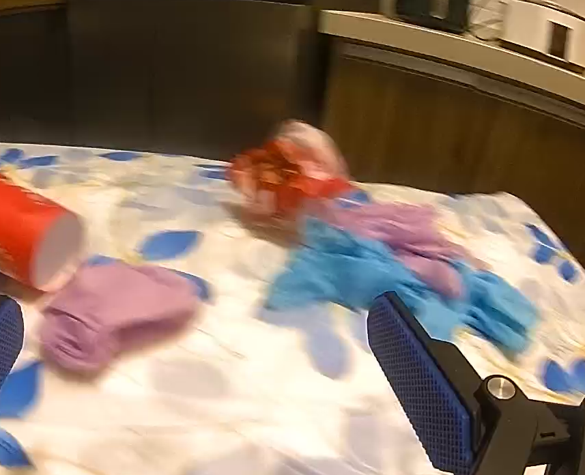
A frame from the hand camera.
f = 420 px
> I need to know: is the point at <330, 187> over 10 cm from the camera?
yes
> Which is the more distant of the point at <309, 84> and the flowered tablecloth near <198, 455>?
point at <309, 84>
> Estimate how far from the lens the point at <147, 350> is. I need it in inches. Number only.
8.2
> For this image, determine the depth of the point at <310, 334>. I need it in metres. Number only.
0.242
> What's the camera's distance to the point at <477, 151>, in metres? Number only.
0.806
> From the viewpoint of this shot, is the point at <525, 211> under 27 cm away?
no
